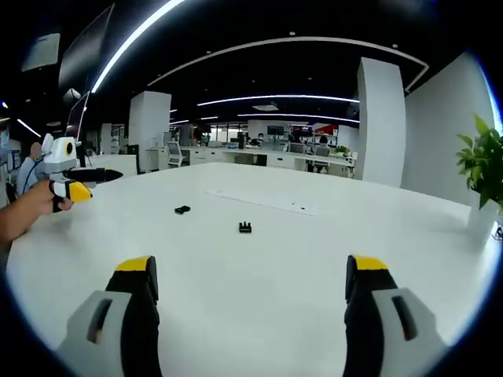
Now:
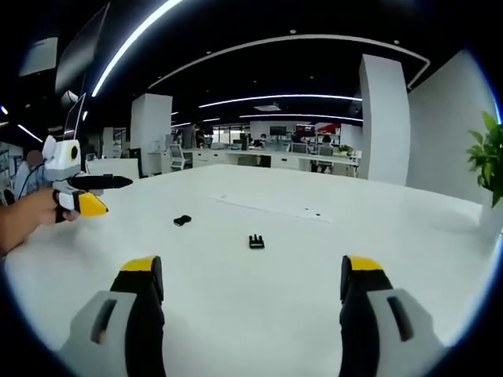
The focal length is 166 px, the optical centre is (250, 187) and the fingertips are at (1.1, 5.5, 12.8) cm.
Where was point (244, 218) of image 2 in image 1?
[238, 211]
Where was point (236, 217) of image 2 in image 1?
[230, 209]
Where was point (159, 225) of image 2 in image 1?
[160, 214]
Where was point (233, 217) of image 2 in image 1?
[228, 209]
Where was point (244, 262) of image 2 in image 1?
[239, 255]
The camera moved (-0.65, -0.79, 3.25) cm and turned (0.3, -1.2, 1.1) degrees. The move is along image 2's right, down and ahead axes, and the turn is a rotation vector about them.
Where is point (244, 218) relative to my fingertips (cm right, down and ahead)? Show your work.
Same point in image 1: (238, 211)
Lens distortion: small
With the camera's turn undone = (238, 211) rotated by (-0.3, 1.2, -1.1) degrees = (242, 212)
Parallax in y = 212 - 218 = -6 px, too small to triangulate
Estimated depth: about 29.6 cm
Right of the camera = (x - centre x) * depth / focal length = (244 - 250) * 29.6 / 166 = -1.1 cm
Down from the camera = (y - centre y) * depth / focal length = (218 - 187) * 29.6 / 166 = 5.5 cm
Offset = (right, down, depth) - fingertips = (-1.1, 5.5, 29.6) - (1.1, 5.5, 12.8) = (-2.2, 0.0, 16.8) cm
If I closed now, would that point be between the fingertips? no
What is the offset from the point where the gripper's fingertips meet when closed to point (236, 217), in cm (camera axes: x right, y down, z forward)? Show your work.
Same point in image 1: (230, 209)
Lens distortion: small
With the camera's turn undone = (230, 209) rotated by (-0.3, 1.2, -1.1) degrees = (234, 210)
Parallax in y = 210 - 217 = -7 px, too small to triangulate
Estimated depth: about 30.1 cm
Right of the camera = (x - centre x) * depth / focal length = (236 - 250) * 30.1 / 166 = -2.5 cm
Down from the camera = (y - centre y) * depth / focal length = (217 - 187) * 30.1 / 166 = 5.4 cm
Offset = (right, down, depth) - fingertips = (-2.5, 5.4, 30.1) - (1.1, 5.5, 12.8) = (-3.6, -0.1, 17.3) cm
If I closed now, would that point be between the fingertips? no
